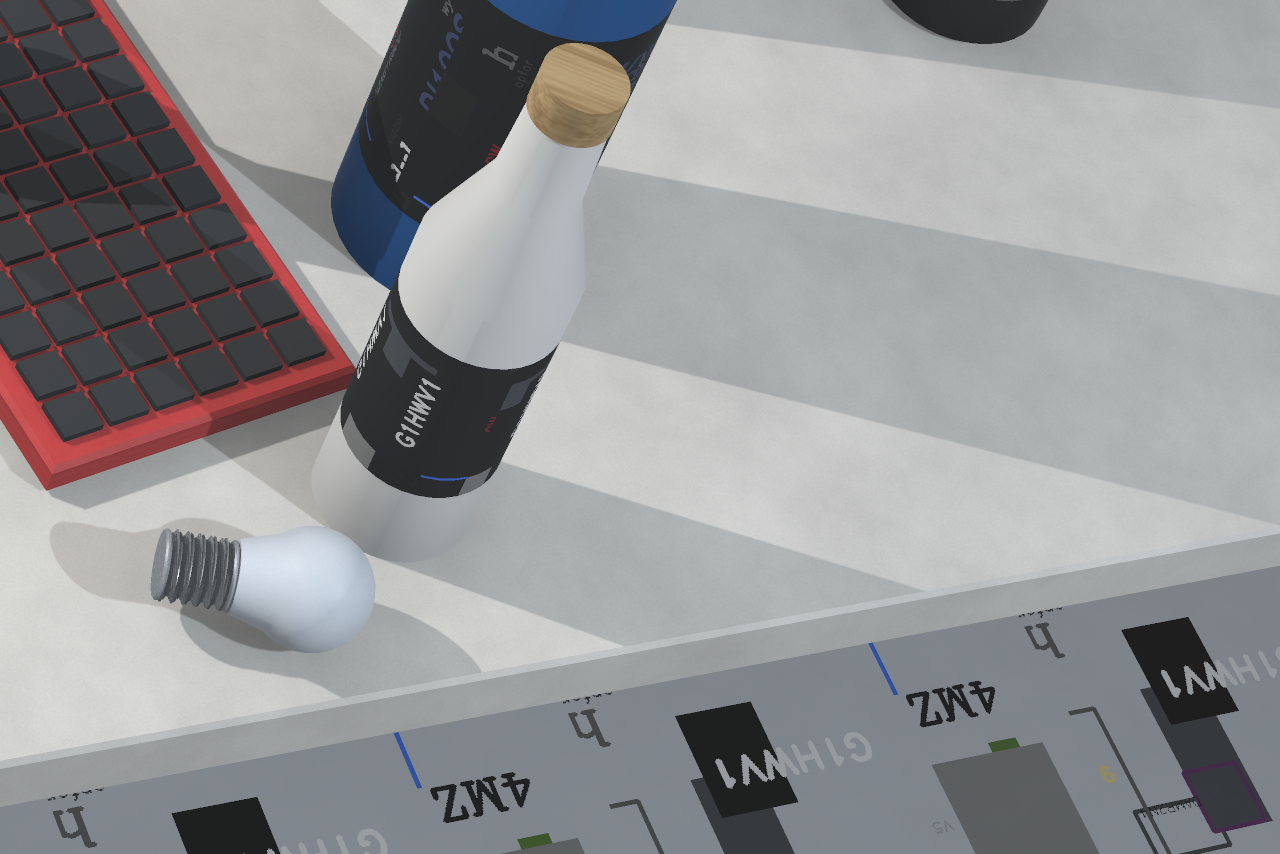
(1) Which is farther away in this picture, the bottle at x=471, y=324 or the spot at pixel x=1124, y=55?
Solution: The spot at pixel x=1124, y=55
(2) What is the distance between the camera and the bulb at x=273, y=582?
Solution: Roughly 1.47 m
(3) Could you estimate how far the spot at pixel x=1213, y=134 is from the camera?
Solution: Roughly 1.81 m
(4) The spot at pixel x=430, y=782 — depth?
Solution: Roughly 2.58 m
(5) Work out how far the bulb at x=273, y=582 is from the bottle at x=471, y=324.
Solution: Roughly 0.12 m
